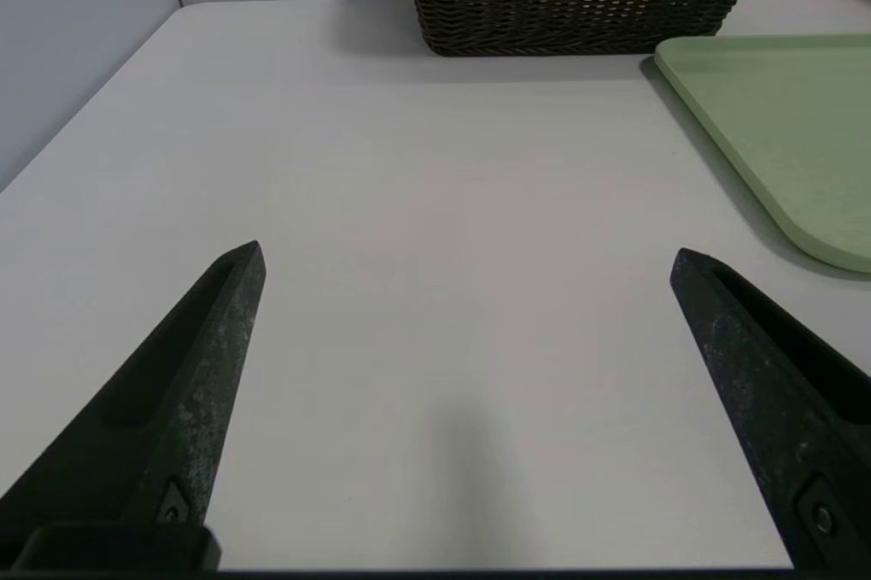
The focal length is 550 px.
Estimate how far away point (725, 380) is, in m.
0.10
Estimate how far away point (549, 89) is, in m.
0.40
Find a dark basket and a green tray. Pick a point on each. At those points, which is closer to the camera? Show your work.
Dark basket: pixel (496, 9), depth ~ 41.3 cm
Green tray: pixel (833, 113), depth ~ 35.7 cm
Comparison: 35.7 < 41.3
Closer: green tray
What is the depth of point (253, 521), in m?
0.18
